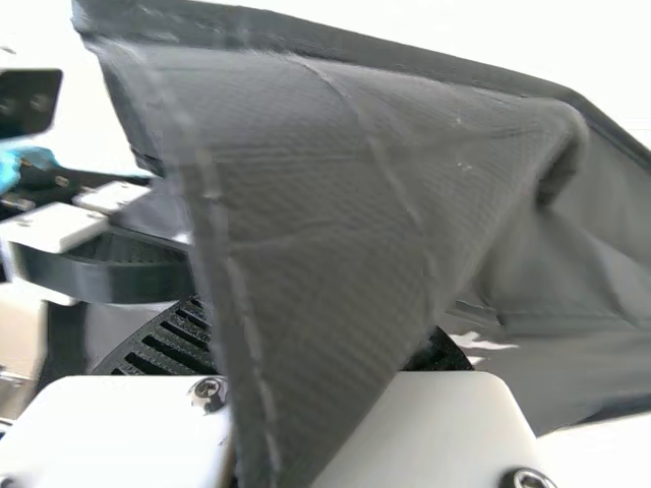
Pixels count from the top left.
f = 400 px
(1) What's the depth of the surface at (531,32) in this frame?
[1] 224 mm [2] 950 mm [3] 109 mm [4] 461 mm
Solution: 4
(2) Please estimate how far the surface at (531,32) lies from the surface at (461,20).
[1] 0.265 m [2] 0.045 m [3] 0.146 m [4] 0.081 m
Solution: 4
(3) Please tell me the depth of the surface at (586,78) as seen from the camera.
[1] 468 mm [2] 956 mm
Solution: 1
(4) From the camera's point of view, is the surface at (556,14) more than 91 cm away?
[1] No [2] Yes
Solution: 1
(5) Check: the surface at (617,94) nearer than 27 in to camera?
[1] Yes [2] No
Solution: 1
